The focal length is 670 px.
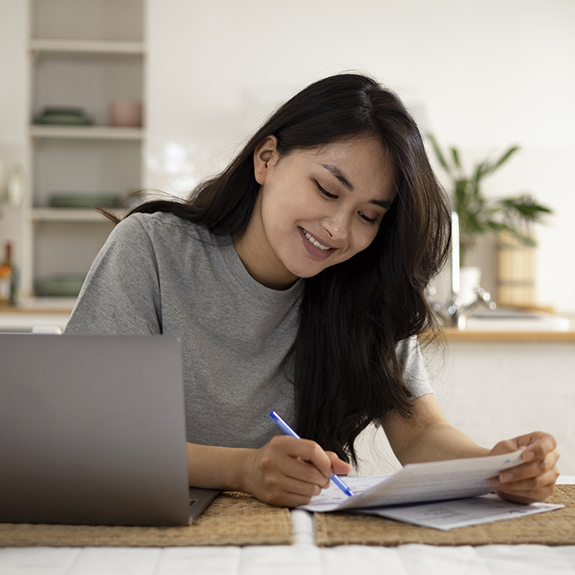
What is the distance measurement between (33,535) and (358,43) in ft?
10.9

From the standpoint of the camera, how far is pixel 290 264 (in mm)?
1164

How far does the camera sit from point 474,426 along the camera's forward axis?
200 cm

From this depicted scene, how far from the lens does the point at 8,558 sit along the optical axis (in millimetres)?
625

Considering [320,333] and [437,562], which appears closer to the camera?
[437,562]

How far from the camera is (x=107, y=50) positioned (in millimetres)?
3467

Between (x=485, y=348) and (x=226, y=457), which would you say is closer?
(x=226, y=457)

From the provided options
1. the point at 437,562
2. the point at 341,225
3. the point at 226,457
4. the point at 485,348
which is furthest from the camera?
the point at 485,348

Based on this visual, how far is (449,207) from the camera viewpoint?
1275 millimetres

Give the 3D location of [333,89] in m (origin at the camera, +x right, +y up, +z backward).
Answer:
(0.08, 0.34, -1.14)

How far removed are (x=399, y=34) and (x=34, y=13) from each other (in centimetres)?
195

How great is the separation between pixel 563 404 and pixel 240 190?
4.23 ft

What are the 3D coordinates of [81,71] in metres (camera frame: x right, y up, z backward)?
(-1.13, 1.18, -3.66)

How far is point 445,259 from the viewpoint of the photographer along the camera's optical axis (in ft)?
4.15

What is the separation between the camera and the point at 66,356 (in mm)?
665

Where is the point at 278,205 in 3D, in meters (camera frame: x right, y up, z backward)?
(-0.01, 0.14, -1.15)

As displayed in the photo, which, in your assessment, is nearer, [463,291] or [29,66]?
[463,291]

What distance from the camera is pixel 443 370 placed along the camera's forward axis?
1.93 m

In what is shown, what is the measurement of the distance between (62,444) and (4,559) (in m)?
0.11

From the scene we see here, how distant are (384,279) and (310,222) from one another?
0.80ft

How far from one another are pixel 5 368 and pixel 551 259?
340 centimetres

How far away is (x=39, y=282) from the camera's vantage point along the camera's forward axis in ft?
11.7

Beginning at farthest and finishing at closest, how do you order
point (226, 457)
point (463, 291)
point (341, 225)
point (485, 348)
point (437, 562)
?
point (463, 291) → point (485, 348) → point (341, 225) → point (226, 457) → point (437, 562)
